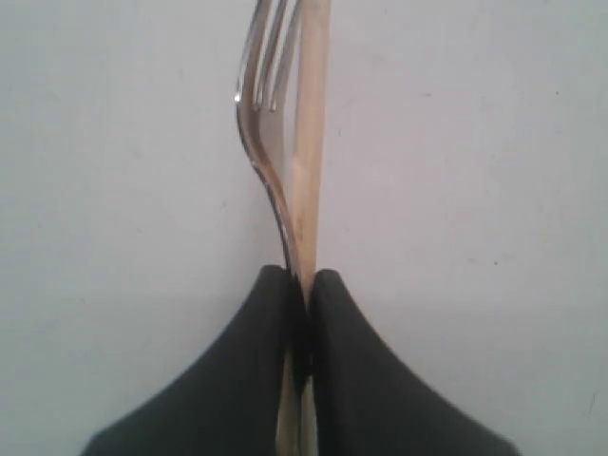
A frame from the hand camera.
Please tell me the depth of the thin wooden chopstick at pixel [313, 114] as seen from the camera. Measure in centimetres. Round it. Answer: The depth is 15 cm.
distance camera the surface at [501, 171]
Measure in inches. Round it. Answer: Its depth is about 7 in.
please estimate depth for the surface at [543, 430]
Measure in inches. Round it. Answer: Its depth is about 7 in.
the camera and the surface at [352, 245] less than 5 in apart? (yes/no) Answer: No
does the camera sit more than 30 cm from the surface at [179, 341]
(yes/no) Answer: No
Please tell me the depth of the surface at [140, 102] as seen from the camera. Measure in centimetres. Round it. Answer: 15 cm.
